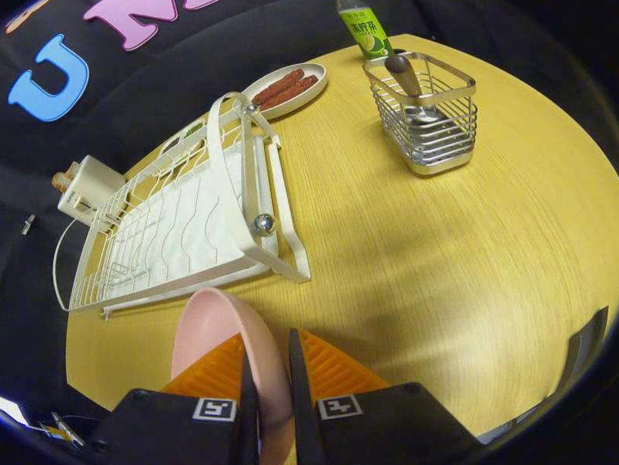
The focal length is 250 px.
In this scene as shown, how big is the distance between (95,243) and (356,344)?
0.64 m

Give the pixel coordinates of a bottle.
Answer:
(362, 20)

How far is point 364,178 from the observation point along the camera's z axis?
26.0 centimetres

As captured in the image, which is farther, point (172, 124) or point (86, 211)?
point (172, 124)

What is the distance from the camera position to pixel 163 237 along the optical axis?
0.34 meters

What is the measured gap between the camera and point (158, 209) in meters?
0.39

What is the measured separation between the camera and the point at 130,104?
462mm

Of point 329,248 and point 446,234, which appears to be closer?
point 446,234

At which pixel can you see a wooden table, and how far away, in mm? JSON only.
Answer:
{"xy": [427, 251], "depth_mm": 193}

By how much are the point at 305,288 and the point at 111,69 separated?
729 millimetres

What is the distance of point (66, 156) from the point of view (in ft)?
1.55

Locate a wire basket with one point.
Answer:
(427, 124)

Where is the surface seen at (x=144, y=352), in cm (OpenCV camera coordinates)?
(-20.4, 17.9, 23.6)

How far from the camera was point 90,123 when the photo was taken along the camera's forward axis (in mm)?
440

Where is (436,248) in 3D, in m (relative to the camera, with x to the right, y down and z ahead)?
(0.107, 0.015, 0.191)

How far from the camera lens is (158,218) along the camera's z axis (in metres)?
0.37

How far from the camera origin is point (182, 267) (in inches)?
11.31

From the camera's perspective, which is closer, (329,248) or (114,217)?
(329,248)

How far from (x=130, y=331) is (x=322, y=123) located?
0.45 m

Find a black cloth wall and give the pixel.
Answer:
(27, 197)

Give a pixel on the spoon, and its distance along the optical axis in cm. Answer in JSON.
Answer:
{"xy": [409, 82], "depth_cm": 15.2}

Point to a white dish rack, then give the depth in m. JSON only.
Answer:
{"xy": [173, 228], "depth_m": 0.338}

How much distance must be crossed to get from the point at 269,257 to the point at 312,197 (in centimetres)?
13.8
